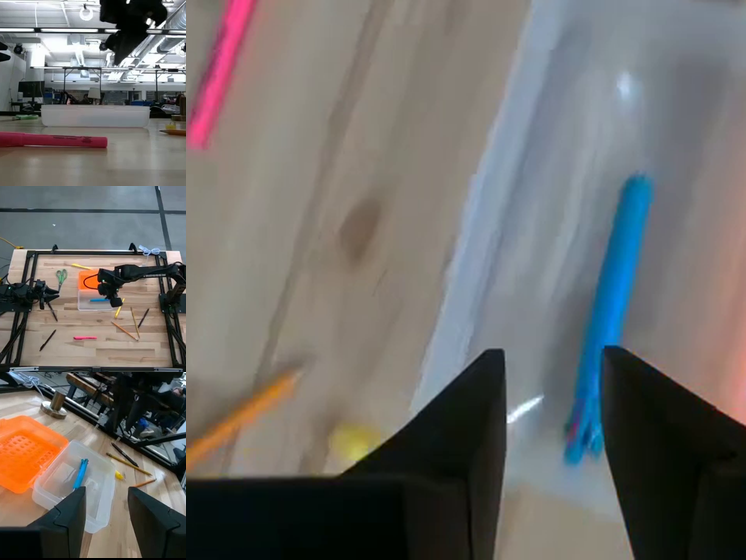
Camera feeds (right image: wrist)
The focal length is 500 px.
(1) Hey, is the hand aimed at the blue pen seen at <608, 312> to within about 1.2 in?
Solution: no
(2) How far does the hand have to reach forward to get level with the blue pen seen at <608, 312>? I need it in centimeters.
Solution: approximately 11.0 cm
